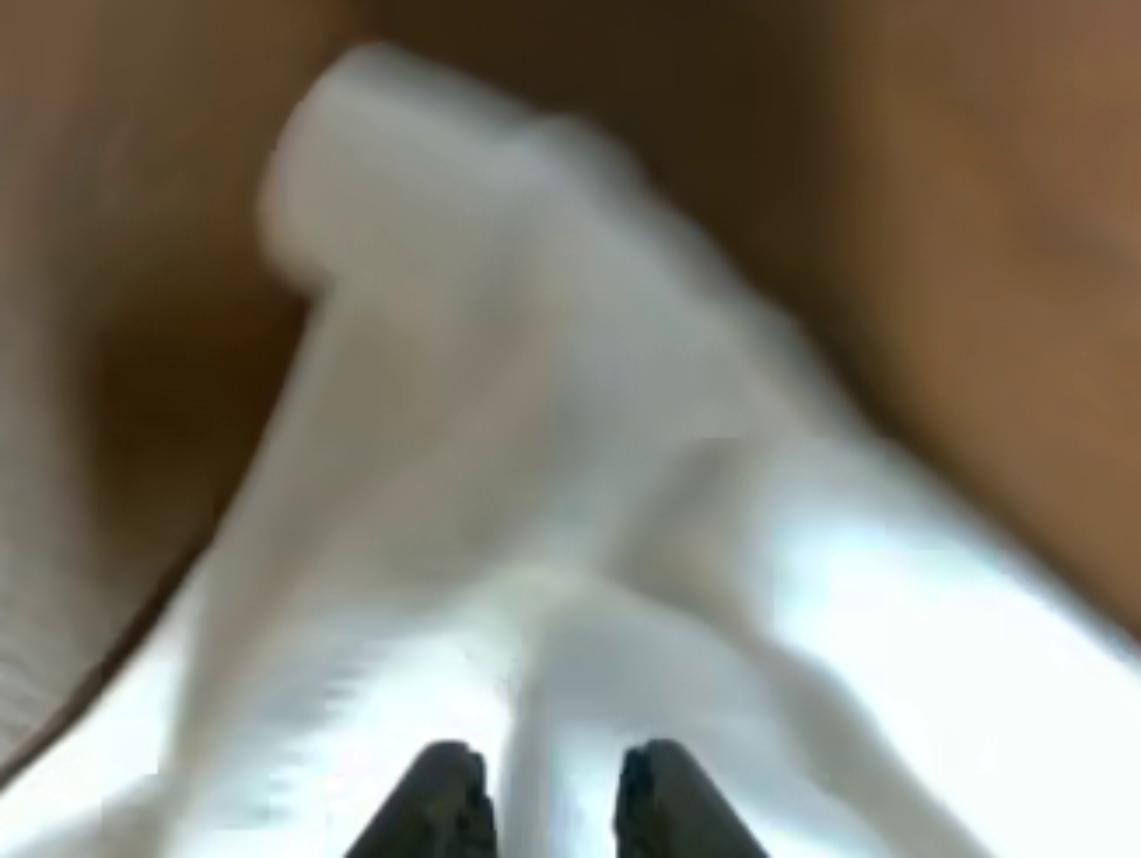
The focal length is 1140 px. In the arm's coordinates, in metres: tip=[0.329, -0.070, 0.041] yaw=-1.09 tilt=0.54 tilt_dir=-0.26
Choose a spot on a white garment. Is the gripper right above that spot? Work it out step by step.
White garment: pixel (586, 548)
Spot straight below the gripper: (398, 640)
Gap right in the picture ~ 0.025 m
Gap up in the picture ~ 0.011 m
Picture right, in the arm's axes = (cos(yaw), sin(yaw)) = (cos(-1.09), sin(-1.09)) = (0.462, -0.887)
Picture up, in the arm's axes = (-sin(yaw), cos(yaw)) = (0.887, 0.462)
Move = gap right * picture right + gap up * picture up = 0.025 * (0.462, -0.887) + 0.011 * (0.887, 0.462) = (0.021, -0.017) m
Goal = tip + move = (0.329, -0.070) + (0.021, -0.017) = (0.350, -0.087) m
Length of the move = sqrt(0.021**2 + (-0.017)**2) = 0.027 m
Lined up (within 0.02 m)? 0.027 >= 0.02, so no
